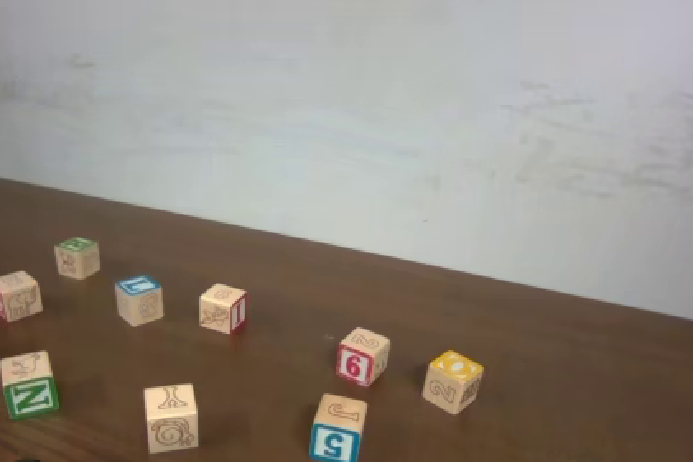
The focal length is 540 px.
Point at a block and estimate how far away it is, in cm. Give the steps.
Position in the image: (170, 405)
Edges: (168, 387), (174, 449)
Size in pixels = sqrt((174 - 168)**2 + (449 - 387)**2) = 62 px
True size ~ 3.9 cm
Depth = focal length * true size / size in pixels = 540 * 3.9 / 62 = 34.0 cm
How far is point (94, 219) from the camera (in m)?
0.672
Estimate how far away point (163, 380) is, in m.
0.399
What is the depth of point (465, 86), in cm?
53.3
